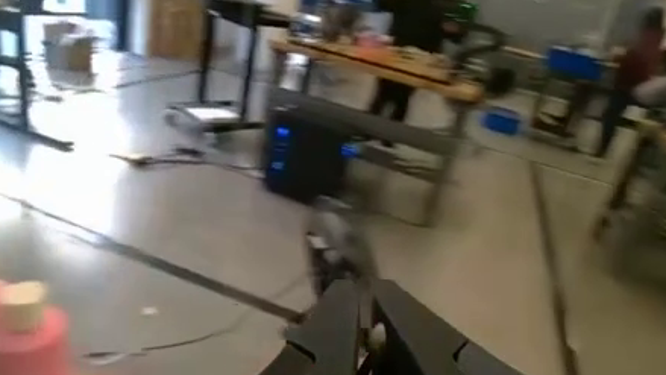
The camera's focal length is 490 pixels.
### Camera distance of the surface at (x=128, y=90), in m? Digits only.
4.18

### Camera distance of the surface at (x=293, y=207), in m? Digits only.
2.90

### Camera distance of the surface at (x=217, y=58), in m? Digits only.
4.31

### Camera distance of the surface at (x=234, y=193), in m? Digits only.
2.89

